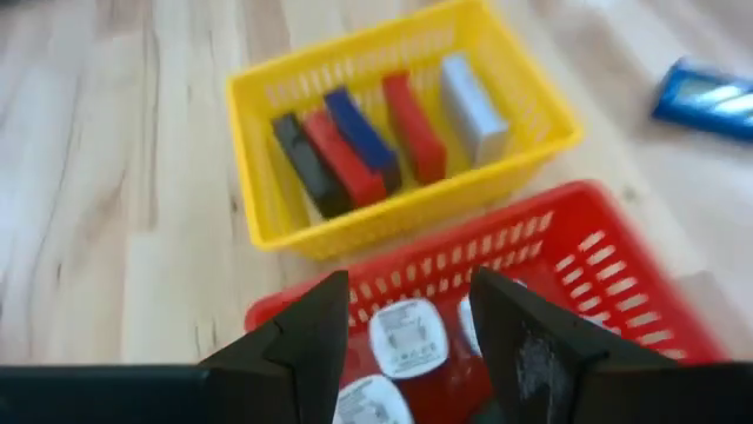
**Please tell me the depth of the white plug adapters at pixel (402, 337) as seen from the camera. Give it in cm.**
15.7 cm

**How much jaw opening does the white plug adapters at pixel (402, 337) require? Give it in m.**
0.031 m

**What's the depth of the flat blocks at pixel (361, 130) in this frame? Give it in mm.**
210 mm

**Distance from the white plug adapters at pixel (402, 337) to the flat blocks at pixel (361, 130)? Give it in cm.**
11.2 cm

